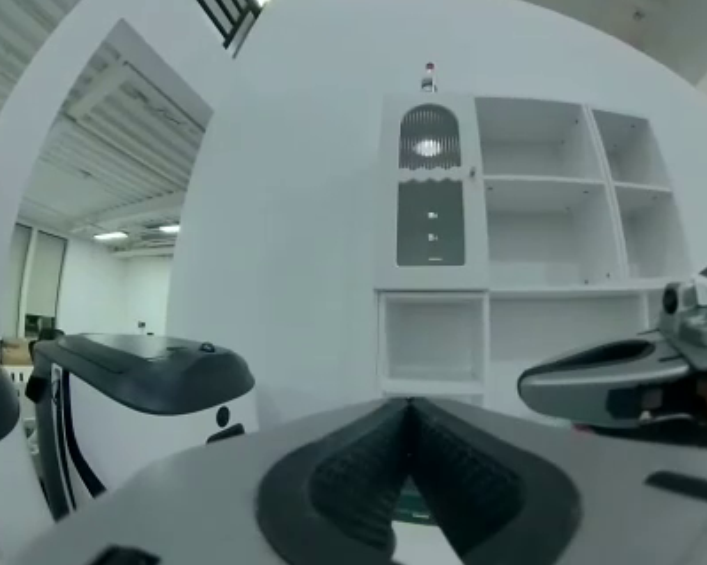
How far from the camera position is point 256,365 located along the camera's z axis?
1101mm

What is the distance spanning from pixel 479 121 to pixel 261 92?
1.301 m

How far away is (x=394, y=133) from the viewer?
2.472ft

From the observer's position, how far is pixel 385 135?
76.1cm

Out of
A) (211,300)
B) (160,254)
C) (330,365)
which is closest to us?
(330,365)

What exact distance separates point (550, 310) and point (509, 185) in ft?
1.527

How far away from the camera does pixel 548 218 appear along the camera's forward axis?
2.621ft

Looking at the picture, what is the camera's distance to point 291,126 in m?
1.240

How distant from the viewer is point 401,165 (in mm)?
731

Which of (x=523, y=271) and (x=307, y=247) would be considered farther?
(x=307, y=247)

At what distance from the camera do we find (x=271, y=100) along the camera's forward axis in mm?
1333

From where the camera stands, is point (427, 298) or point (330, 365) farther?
point (330, 365)

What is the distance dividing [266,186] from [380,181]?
27.66 inches

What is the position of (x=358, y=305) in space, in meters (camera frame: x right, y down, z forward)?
(0.019, 0.086, 0.990)

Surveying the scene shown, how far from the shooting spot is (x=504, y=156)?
0.870 meters

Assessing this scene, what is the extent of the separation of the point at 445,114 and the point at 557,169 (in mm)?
523

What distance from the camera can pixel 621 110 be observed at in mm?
546

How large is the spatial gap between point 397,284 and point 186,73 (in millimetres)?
1726

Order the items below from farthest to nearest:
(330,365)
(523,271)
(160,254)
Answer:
(160,254)
(330,365)
(523,271)

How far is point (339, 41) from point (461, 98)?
112.9cm

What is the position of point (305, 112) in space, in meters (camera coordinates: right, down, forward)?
(-0.272, -0.864, 1.229)

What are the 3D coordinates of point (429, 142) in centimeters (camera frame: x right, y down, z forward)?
(22.0, -42.4, 71.5)

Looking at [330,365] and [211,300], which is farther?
[211,300]
